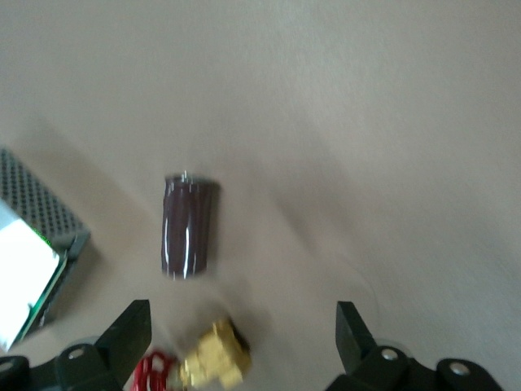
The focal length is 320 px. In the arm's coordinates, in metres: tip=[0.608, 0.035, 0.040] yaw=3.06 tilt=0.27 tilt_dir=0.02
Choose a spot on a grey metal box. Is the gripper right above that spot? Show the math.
Grey metal box: at (33, 236)
Going straight down, the gripper lands at: (266, 284)
Error right in the picture: about -0.154 m
Error up in the picture: about 0.034 m
Picture right, in the arm's axes = (cos(yaw), sin(yaw)) = (cos(3.06), sin(3.06)) = (-0.997, 0.082)
Picture up, in the arm's axes = (-sin(yaw), cos(yaw)) = (-0.082, -0.997)
Move = error right * picture right + error up * picture up = -0.154 * (-0.997, 0.082) + 0.034 * (-0.082, -0.997) = (0.151, -0.047) m
Target = tip + move = (0.608, 0.035) + (0.151, -0.047) = (0.759, -0.012) m
Length of the move = sqrt(0.151^2 + (-0.047)^2) = 0.158 m
Lined up (within 0.02 m)? 0.158 >= 0.02, so no
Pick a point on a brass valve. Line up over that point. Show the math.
Brass valve: at (214, 356)
Going straight down, the gripper lands at: (266, 284)
Error right in the picture: about -0.031 m
Error up in the picture: about -0.044 m
Picture right, in the arm's axes = (cos(yaw), sin(yaw)) = (cos(3.06), sin(3.06)) = (-0.997, 0.082)
Picture up, in the arm's axes = (-sin(yaw), cos(yaw)) = (-0.082, -0.997)
Move = error right * picture right + error up * picture up = -0.031 * (-0.997, 0.082) + (-0.044) * (-0.082, -0.997) = (0.035, 0.041) m
Target = tip + move = (0.608, 0.035) + (0.035, 0.041) = (0.643, 0.076) m
Length of the move = sqrt(0.035^2 + 0.041^2) = 0.054 m
Lined up before moving (within 0.02 m)? 0.054 >= 0.02, so no
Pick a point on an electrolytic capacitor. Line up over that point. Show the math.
Electrolytic capacitor: at (190, 226)
Going straight down, the gripper lands at: (266, 284)
Error right in the picture: about -0.043 m
Error up in the picture: about 0.042 m
Picture right, in the arm's axes = (cos(yaw), sin(yaw)) = (cos(3.06), sin(3.06)) = (-0.997, 0.082)
Picture up, in the arm's axes = (-sin(yaw), cos(yaw)) = (-0.082, -0.997)
Move = error right * picture right + error up * picture up = -0.043 * (-0.997, 0.082) + 0.042 * (-0.082, -0.997) = (0.039, -0.045) m
Target = tip + move = (0.608, 0.035) + (0.039, -0.045) = (0.647, -0.010) m
Length of the move = sqrt(0.039^2 + (-0.045)^2) = 0.060 m
Lined up before moving (within 0.02 m)? 0.060 >= 0.02, so no
